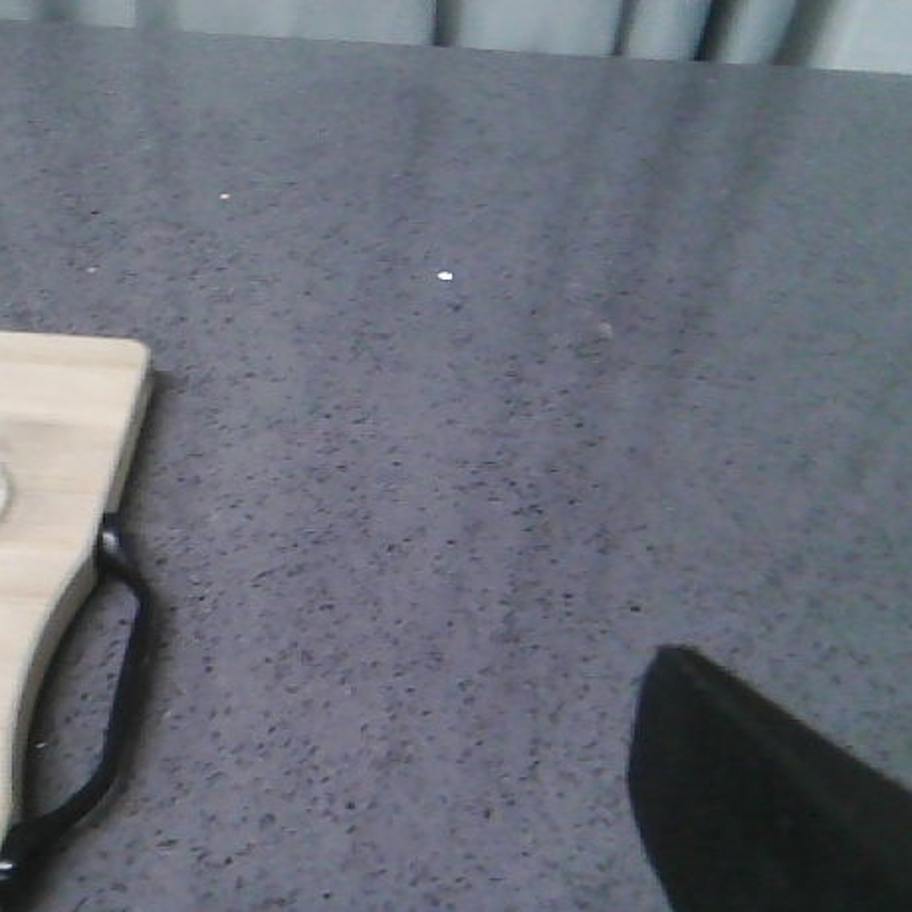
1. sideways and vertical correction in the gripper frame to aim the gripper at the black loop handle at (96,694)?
0.061 meters to the left and 0.086 meters down.
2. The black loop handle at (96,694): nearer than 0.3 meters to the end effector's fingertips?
Yes.
